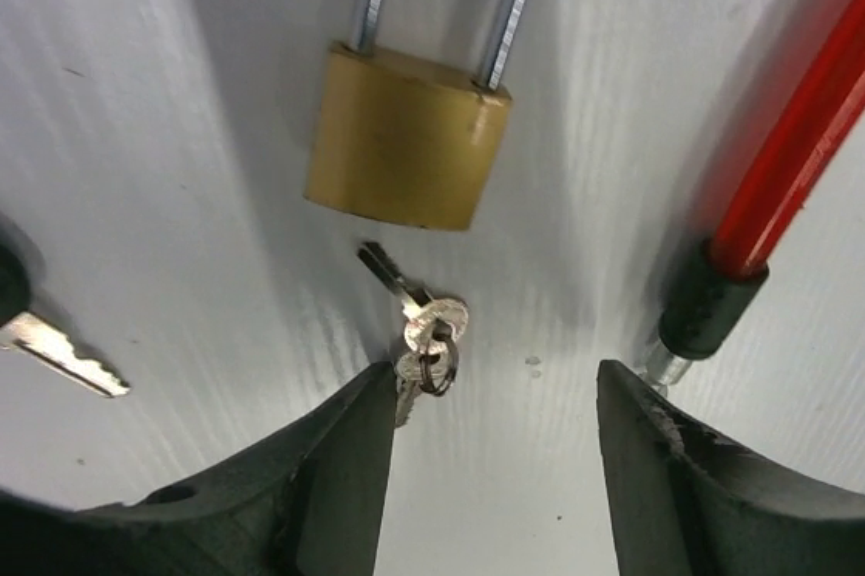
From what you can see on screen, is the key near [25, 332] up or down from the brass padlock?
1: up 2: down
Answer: 2
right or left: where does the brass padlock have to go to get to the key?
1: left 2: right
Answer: 1
